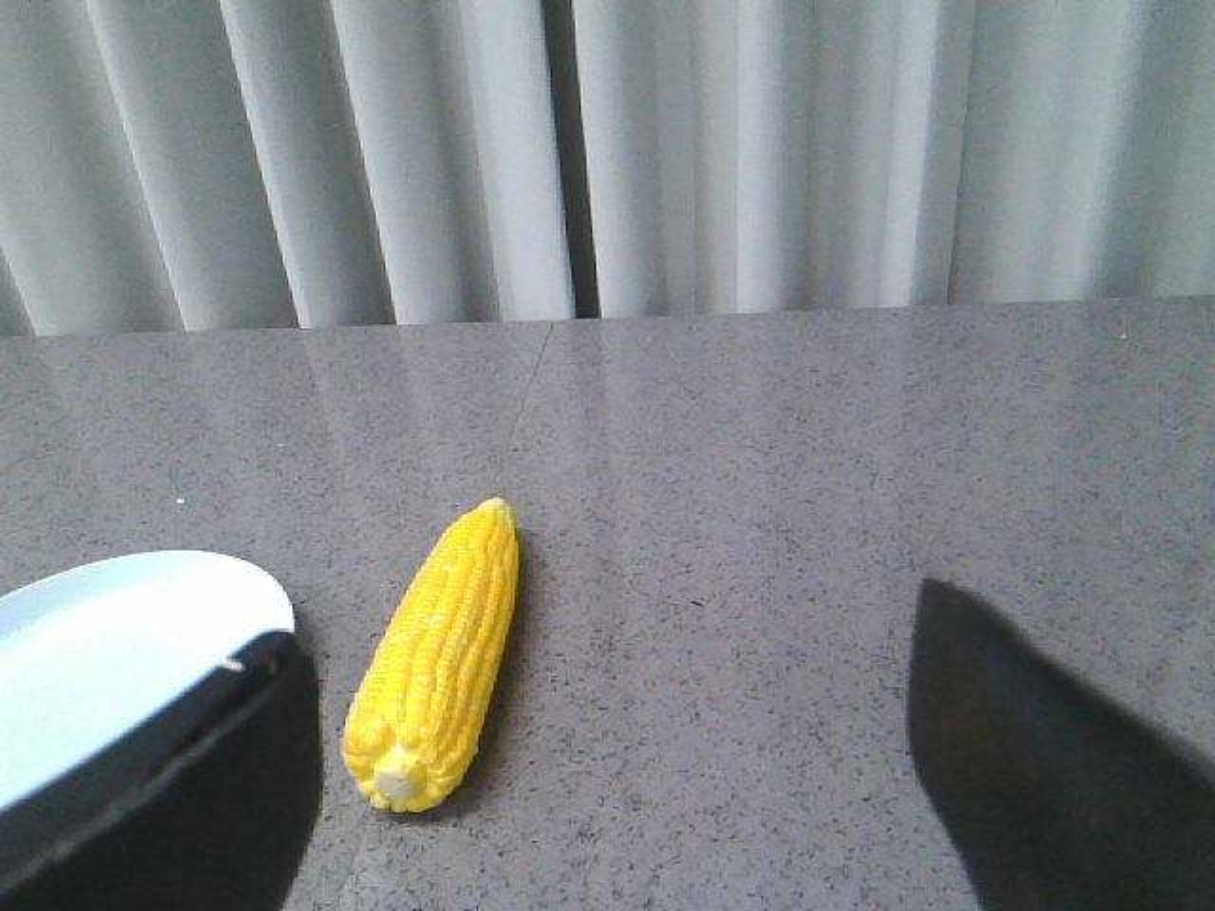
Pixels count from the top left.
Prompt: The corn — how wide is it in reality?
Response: 1.9 inches

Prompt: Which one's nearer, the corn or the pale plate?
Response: the corn

